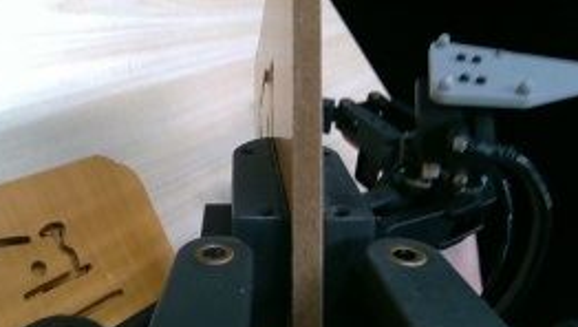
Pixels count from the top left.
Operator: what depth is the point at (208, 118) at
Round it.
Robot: The point at (208, 118) sits 28 cm from the camera.
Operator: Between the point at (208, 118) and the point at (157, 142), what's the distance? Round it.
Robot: The direct distance between the point at (208, 118) and the point at (157, 142) works out to 4 cm.
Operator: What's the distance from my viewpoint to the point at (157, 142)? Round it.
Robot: The camera sees the point at (157, 142) at a depth of 25 cm.
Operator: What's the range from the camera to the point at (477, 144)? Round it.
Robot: The depth of the point at (477, 144) is 23 cm.
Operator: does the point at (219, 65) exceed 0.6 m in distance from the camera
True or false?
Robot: false
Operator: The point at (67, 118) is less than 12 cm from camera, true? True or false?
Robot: false
